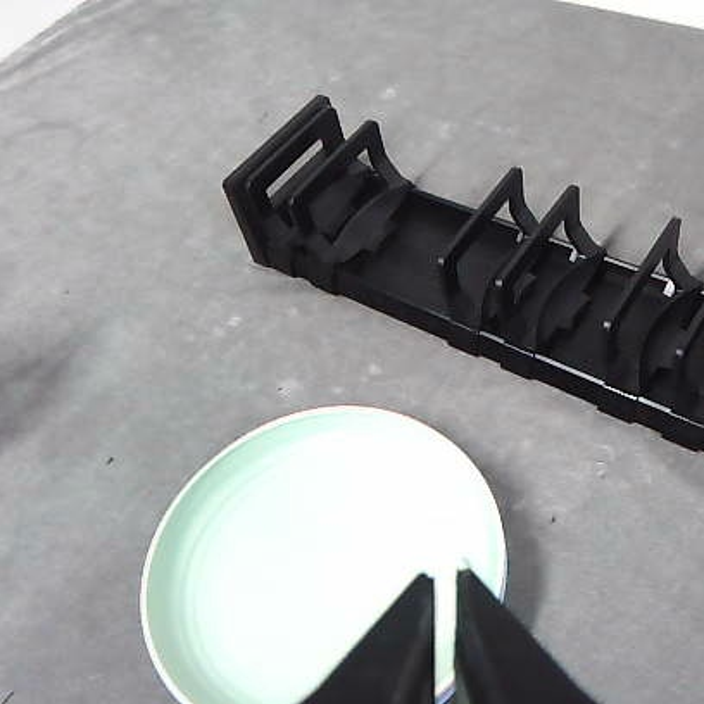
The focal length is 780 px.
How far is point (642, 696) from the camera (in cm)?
40.7
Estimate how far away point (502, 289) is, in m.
0.49
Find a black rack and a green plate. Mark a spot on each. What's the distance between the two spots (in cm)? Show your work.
Black rack: pixel (678, 358), depth ≈ 44.2 cm
Green plate: pixel (299, 534), depth ≈ 47.3 cm
Gap across the image ≈ 24.5 cm
Depth gap = 47.3 - 44.2 = 3.1 cm
Straight-line distance = sqrt(gap across the image^2 + depth gap^2) = sqrt(24.5^2 + 3.1^2) = 24.7 cm
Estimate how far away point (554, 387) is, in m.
0.52
